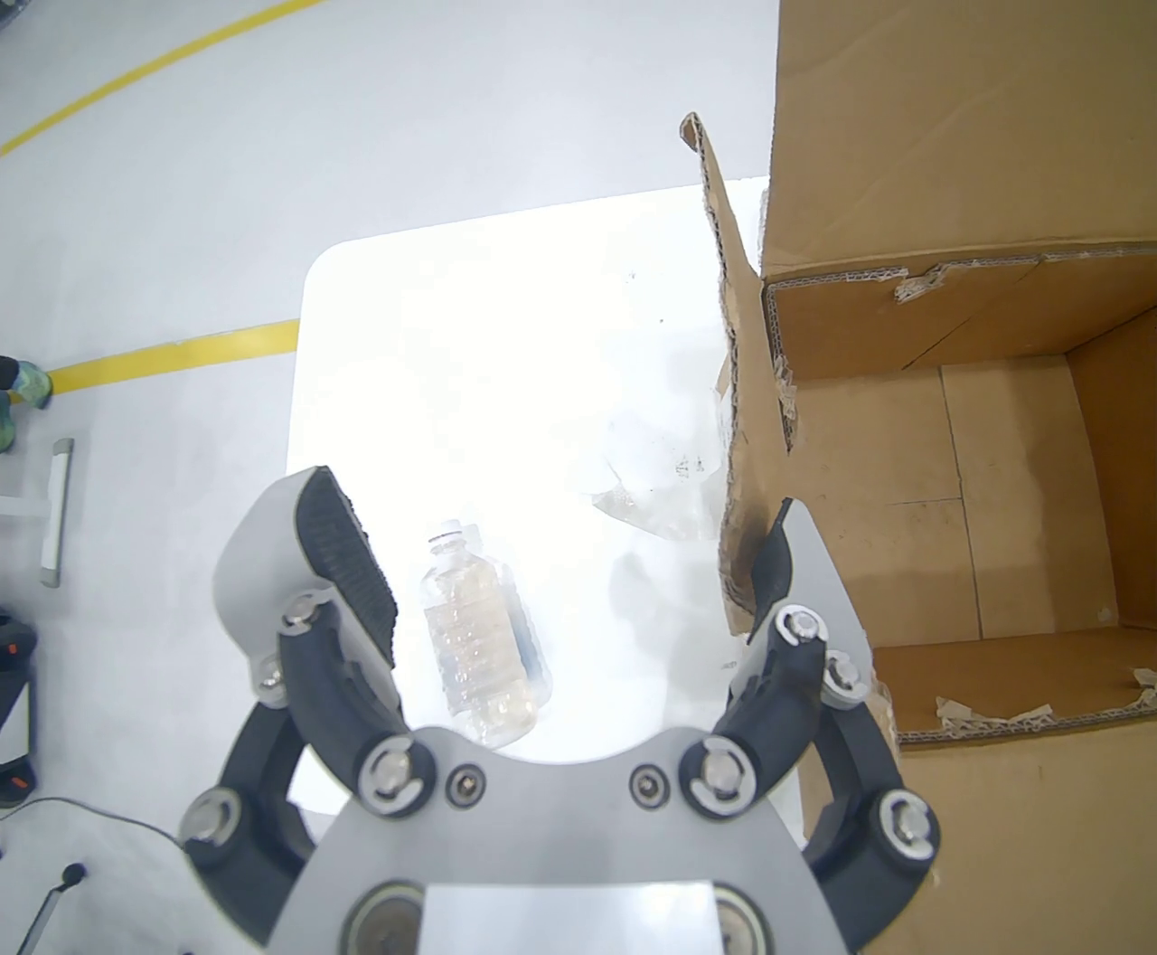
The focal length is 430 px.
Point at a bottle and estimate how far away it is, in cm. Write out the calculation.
Pixel: (467, 618)
Endpoints: (434, 645), (512, 623)
Apparent span = √((512 - 434)² + (645 - 623)²) = 81 px
Actual span ≈ 6.9 cm
Depth = focal length × actual span / apparent span = 430 × 6.9 / 81 = 36.6 cm
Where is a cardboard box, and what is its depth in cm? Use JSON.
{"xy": [942, 333], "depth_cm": 28.7}
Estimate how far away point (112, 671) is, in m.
1.183
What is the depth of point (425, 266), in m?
0.458
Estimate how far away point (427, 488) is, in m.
0.418
